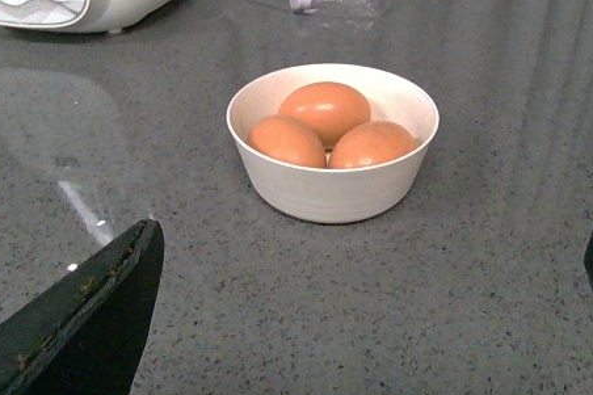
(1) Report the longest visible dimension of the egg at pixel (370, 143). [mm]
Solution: 44 millimeters
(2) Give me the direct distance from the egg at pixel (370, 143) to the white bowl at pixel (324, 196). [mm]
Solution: 36 millimeters
